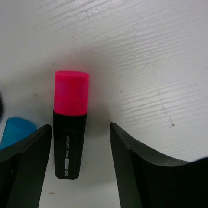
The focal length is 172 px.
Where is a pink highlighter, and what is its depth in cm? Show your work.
Pixel: (70, 117)
Edges: (53, 124), (85, 125)
Span in the image = sqrt((85 - 53)^2 + (125 - 124)^2) = 32 px
Actual span ≈ 2.6 cm
Distance = focal length * actual span / span in the image = 172 * 2.6 / 32 = 14.0 cm
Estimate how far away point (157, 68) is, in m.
0.135
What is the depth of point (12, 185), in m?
0.071
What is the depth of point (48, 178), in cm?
18.1
